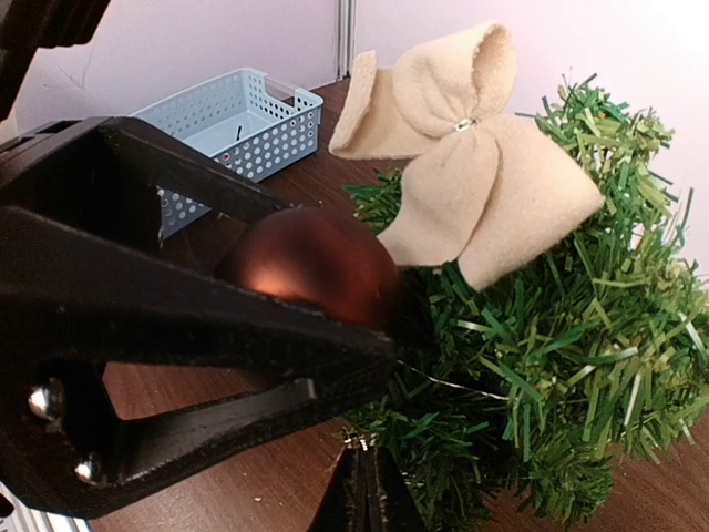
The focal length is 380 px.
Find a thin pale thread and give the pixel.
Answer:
(443, 382)

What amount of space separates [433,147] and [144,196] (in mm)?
90

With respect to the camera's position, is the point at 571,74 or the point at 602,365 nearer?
the point at 602,365

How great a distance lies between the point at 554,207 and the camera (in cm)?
8.3

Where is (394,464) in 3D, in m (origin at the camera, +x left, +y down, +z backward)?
(-0.008, 0.048, -0.080)

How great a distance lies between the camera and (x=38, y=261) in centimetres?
3.7

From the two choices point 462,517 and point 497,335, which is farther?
point 462,517

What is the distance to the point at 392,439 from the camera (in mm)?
106

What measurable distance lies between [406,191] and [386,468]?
88mm

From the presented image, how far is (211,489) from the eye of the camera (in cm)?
25.6

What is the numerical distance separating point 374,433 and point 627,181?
0.346ft

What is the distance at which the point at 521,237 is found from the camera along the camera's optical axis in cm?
8.7

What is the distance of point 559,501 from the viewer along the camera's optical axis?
88 millimetres

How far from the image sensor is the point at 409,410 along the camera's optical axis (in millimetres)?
108

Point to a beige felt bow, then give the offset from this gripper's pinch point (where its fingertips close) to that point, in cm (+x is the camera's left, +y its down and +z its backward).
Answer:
(465,155), offset (-3.0, -8.7, -1.3)

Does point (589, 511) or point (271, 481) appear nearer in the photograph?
point (589, 511)

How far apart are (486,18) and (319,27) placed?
34.6 cm

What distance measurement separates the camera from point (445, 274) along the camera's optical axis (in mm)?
108

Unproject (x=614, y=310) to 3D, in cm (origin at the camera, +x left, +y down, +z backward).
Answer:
(-6.0, 1.1, -7.5)
